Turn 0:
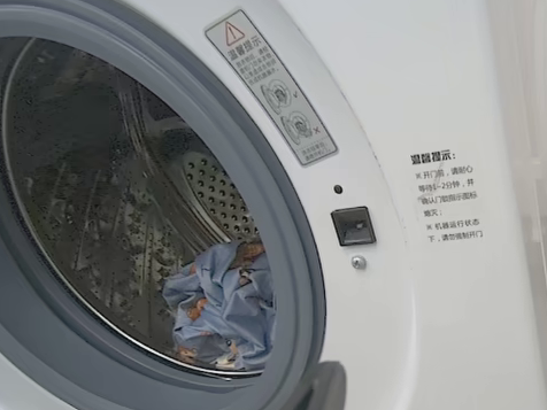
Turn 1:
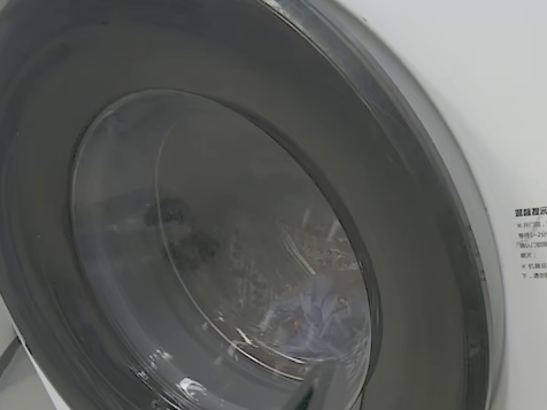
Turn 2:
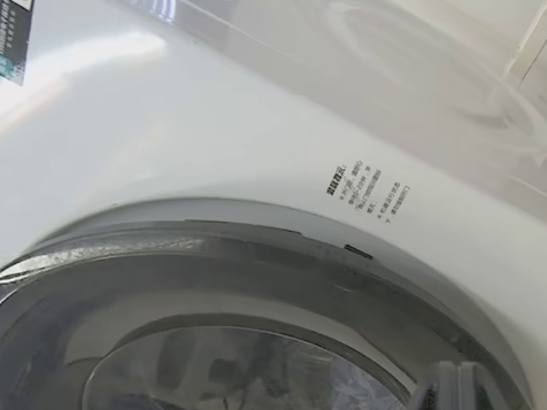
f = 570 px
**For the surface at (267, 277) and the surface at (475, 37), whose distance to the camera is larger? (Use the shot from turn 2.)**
surface at (475, 37)

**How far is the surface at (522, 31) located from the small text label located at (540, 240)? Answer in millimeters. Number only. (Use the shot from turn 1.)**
115

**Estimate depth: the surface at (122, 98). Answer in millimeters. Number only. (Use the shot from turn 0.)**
692

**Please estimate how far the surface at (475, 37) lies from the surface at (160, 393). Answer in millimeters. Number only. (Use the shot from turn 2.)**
843

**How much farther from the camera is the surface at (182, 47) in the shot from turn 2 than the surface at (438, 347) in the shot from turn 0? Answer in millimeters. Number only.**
47

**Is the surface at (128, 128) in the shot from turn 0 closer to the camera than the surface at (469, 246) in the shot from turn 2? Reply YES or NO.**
NO

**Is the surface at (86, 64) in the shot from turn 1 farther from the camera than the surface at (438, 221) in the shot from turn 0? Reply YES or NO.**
YES

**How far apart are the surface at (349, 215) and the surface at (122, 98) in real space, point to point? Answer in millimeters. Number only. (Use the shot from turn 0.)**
449

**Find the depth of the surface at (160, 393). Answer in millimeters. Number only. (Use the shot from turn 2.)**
513

